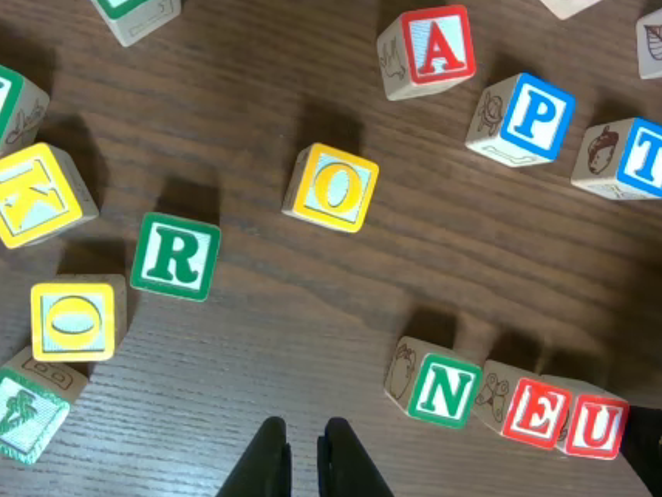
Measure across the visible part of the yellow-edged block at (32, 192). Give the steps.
True span ≈ 3.2 cm
Endpoints: (15, 154), (52, 236)
Span in pixels = sqrt((52 - 15)^2 + (236 - 154)^2) = 90 px
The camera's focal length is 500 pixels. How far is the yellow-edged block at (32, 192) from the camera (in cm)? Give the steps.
Depth = focal length * true span / span in pixels = 500 * 3.2 / 90 = 17.8 cm
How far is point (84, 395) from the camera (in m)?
0.223
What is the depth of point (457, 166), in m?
0.244
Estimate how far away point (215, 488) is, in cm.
23.9
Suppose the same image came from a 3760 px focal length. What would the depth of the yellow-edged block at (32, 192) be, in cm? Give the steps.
Depth = focal length * true span / span in pixels = 3760 * 3.2 / 90 = 133.7 cm
